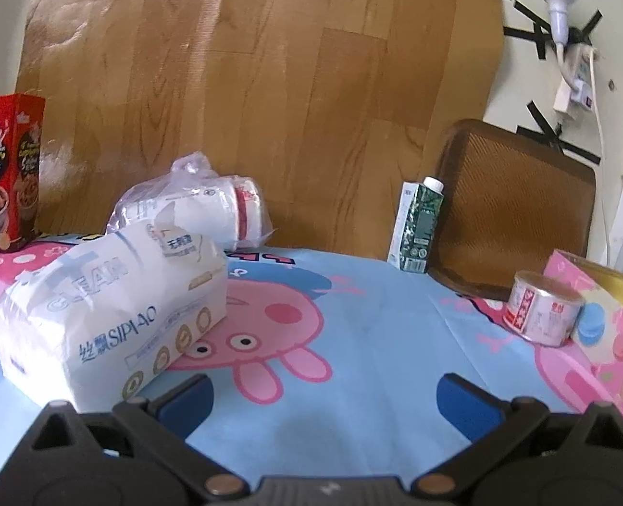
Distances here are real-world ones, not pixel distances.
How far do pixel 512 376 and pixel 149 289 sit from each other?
26.6 cm

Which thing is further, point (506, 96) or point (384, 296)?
point (506, 96)

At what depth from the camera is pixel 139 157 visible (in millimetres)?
472

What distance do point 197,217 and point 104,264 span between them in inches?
8.66

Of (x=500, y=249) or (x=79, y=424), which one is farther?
(x=500, y=249)

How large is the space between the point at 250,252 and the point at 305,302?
0.143 meters

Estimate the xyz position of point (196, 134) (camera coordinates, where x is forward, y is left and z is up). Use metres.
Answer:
(0.472, 0.163, 0.171)

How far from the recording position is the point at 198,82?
44.7 cm

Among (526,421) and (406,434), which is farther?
(406,434)

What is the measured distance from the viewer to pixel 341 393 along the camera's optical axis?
0.669 ft

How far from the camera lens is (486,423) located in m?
0.093

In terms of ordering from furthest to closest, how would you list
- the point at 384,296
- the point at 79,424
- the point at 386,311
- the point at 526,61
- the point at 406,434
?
1. the point at 526,61
2. the point at 384,296
3. the point at 386,311
4. the point at 406,434
5. the point at 79,424

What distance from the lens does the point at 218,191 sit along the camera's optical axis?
15.62 inches

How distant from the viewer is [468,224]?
0.524 meters

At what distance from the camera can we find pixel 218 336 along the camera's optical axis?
24.5cm

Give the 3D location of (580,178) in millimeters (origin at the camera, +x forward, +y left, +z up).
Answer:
(509, -485, 154)

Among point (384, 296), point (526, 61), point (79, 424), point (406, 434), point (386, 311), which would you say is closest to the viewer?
point (79, 424)

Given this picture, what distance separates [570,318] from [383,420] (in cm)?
24.9

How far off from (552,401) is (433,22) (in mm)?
499

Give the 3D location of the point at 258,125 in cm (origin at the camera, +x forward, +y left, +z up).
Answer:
(47.5, 7.4, 17.9)

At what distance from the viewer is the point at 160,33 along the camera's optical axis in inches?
16.27

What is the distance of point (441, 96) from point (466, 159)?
102mm

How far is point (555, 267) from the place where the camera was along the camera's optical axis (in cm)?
38.6
